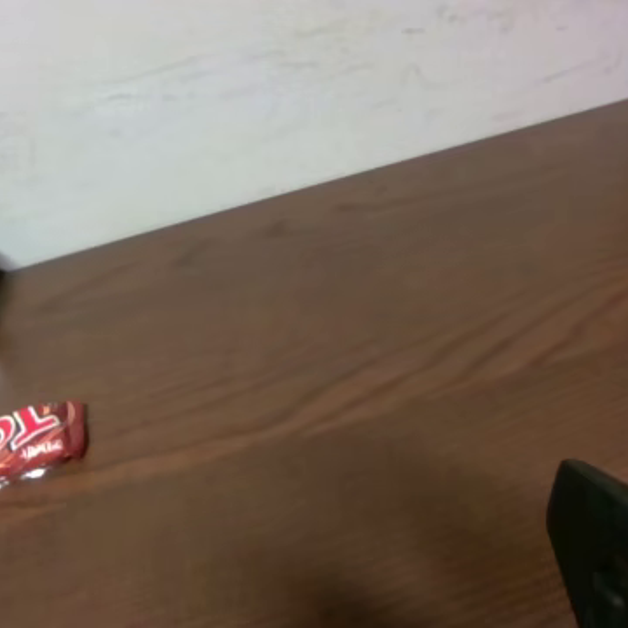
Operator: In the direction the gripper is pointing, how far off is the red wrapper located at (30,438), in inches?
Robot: 8.0
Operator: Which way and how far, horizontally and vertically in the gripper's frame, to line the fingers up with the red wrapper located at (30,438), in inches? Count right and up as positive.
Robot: (-5.4, -5.5)
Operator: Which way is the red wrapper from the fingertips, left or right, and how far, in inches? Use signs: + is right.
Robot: -5.4
